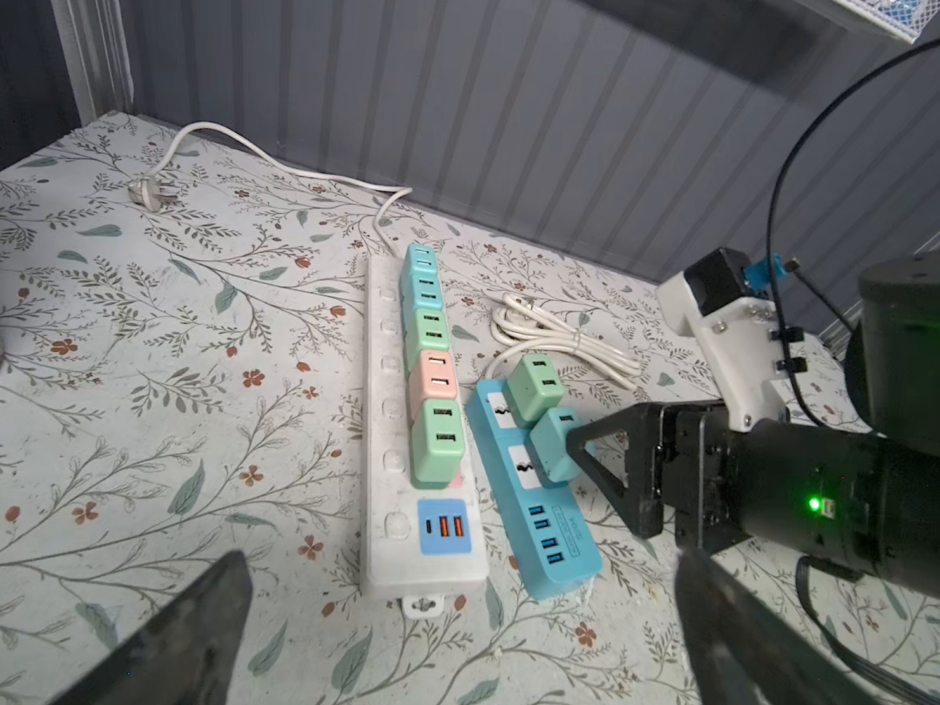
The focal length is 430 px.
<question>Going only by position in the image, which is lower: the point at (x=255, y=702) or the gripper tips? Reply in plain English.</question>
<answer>In the image, the point at (x=255, y=702) appears lower than the gripper tips.</answer>
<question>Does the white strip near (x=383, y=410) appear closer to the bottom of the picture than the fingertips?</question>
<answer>No.</answer>
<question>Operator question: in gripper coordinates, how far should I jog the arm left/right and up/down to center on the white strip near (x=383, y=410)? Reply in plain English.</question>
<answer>Move 5.6 cm to the left and 10.9 cm down.</answer>
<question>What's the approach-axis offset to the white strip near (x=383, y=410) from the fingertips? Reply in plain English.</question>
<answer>About 20.4 cm, forward only.</answer>
